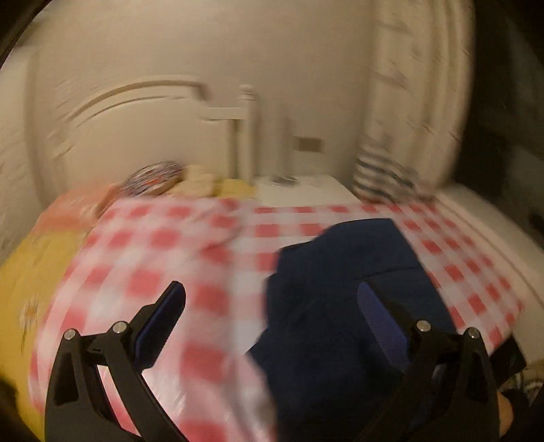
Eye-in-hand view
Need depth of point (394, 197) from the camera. 89.4 cm
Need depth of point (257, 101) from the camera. 100.4 cm
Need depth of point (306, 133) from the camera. 114.1 cm
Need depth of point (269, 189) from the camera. 109.6 cm
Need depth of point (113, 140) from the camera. 88.5 cm
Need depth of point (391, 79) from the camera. 75.4 cm
